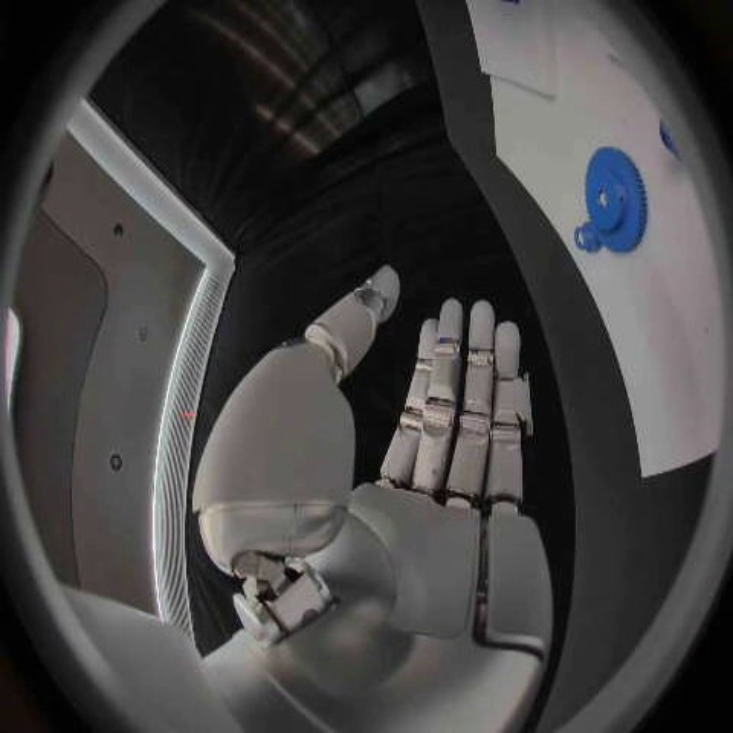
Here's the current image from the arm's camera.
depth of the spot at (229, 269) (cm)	157
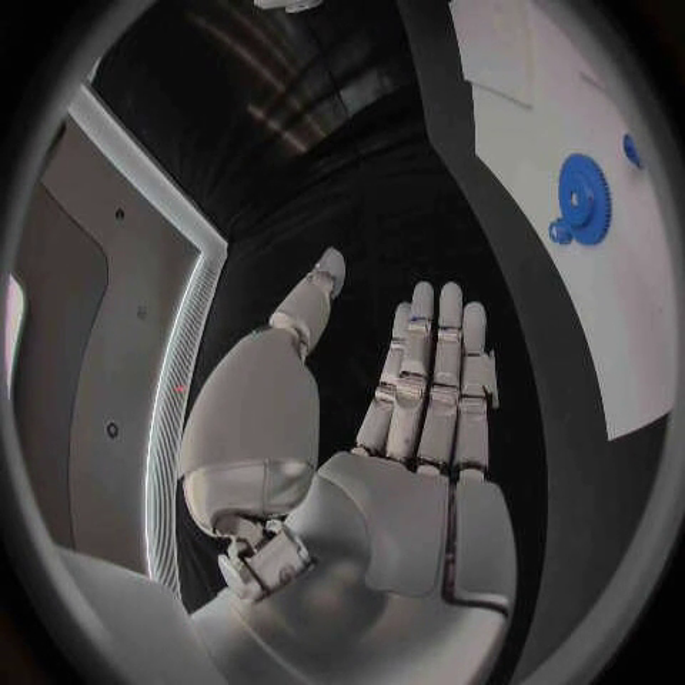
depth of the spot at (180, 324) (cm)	135
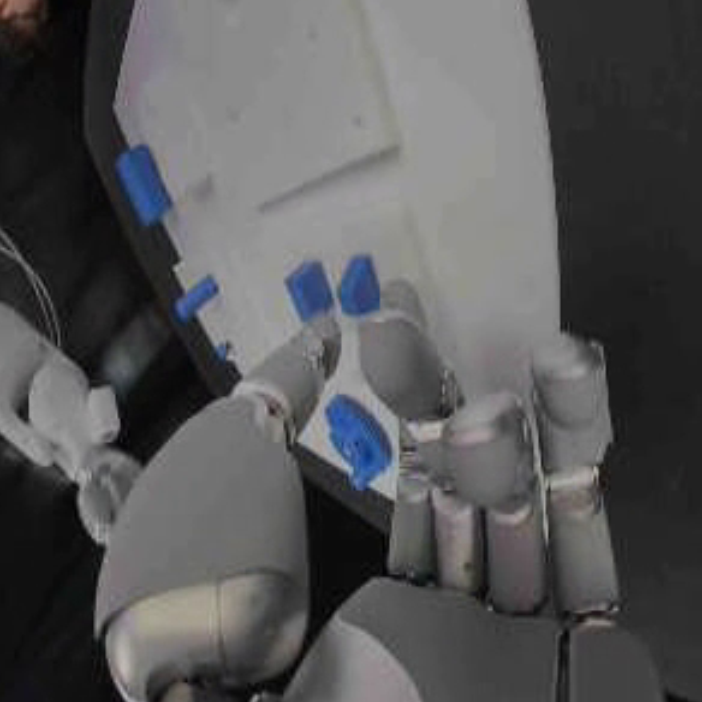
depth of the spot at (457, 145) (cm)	9
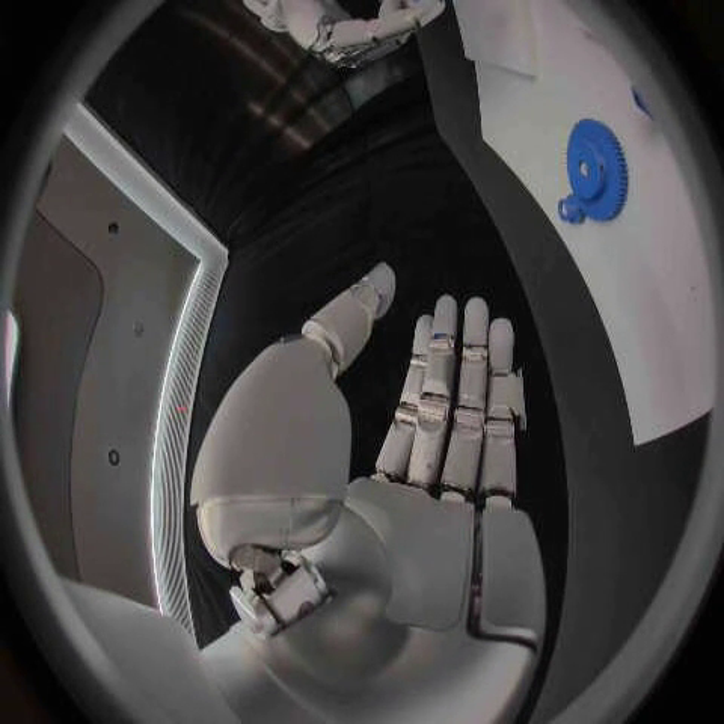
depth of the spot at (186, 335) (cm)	133
